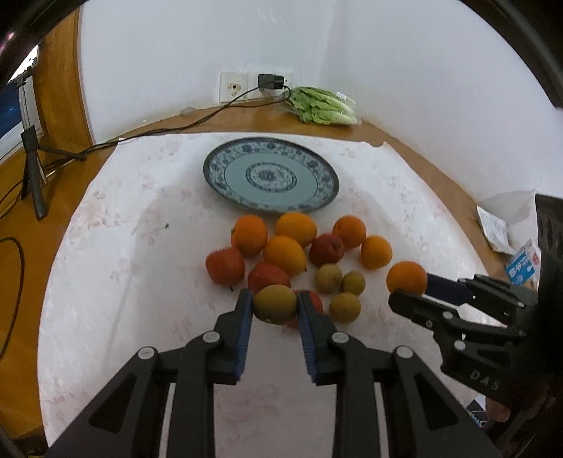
Tell me the distance from the viewpoint to pixel column 419, row 138.
0.506 m
depth check: pixel column 92, row 262 beyond pixel column 309, row 91?
nope
Give the depth of pixel column 436, row 167 relative to the camera.
0.507 m
What's the depth to pixel column 103, row 127?
0.299 m
Which object has the greater depth, pixel column 223, row 323 or pixel column 220, row 381?
pixel column 223, row 323
Estimate, in the real 3D scene, the distance from pixel column 223, row 323 to pixel column 419, row 138.
0.730 m
